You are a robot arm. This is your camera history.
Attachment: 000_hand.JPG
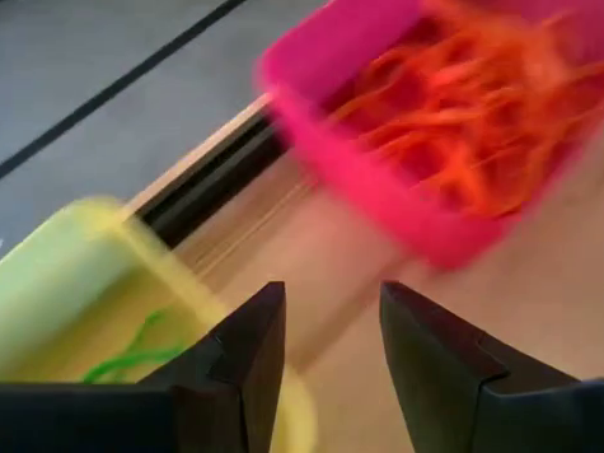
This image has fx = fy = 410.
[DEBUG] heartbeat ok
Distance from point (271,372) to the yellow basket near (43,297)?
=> Around 13.4 centimeters
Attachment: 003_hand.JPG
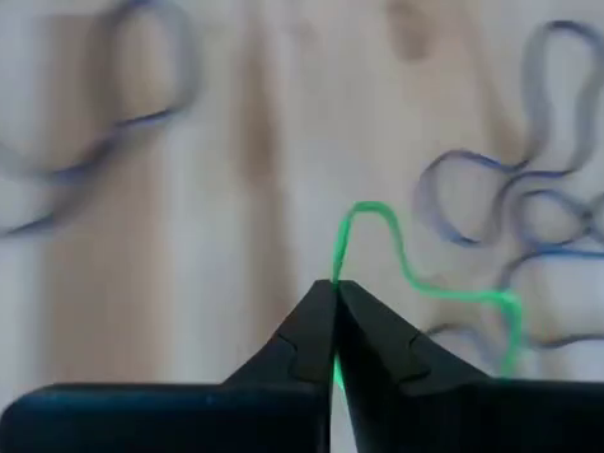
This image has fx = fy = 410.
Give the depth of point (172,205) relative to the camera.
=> Around 14.7 centimeters
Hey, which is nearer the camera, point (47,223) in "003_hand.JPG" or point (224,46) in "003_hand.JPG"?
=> Point (47,223) in "003_hand.JPG"
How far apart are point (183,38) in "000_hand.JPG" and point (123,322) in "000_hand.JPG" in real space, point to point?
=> Around 170.2 centimeters
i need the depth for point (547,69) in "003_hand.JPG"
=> Around 18.6 centimeters
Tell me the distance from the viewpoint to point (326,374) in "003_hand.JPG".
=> Around 6.0 centimeters
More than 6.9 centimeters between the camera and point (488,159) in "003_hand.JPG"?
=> Yes
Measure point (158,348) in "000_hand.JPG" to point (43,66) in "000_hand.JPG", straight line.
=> Around 194.9 centimeters
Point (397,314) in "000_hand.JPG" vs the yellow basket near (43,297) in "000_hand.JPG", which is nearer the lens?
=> Point (397,314) in "000_hand.JPG"
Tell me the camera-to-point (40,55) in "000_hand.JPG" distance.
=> Around 173.8 centimeters
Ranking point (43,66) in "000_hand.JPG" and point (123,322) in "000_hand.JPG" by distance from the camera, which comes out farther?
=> Point (43,66) in "000_hand.JPG"
